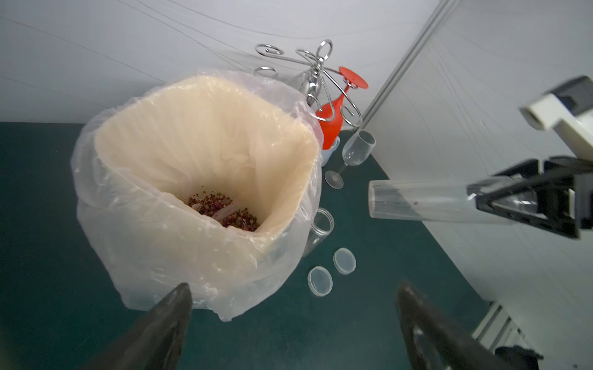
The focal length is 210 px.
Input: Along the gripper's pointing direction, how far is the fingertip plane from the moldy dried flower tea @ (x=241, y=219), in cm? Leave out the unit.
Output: 29.8
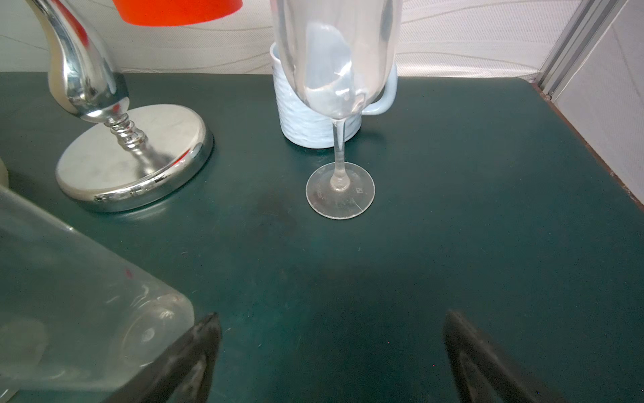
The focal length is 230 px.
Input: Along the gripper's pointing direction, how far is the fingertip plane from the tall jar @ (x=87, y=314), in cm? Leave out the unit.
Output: 5.1
